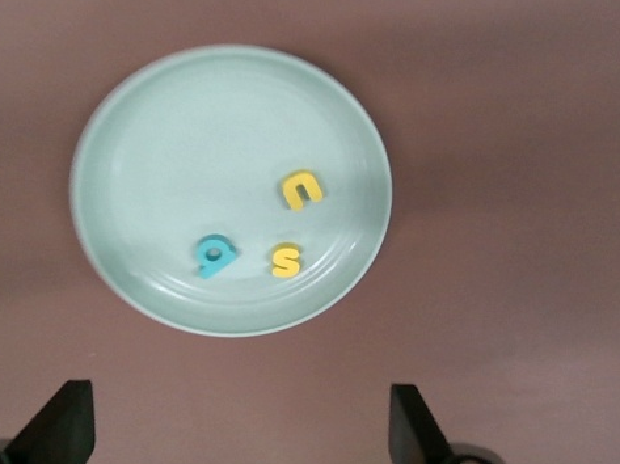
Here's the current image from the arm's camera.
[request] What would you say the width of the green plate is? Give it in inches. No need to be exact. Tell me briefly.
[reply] Edge to edge, the green plate spans 8 in.
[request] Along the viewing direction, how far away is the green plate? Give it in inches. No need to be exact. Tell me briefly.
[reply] From the viewpoint of this photo, the green plate is 13 in away.
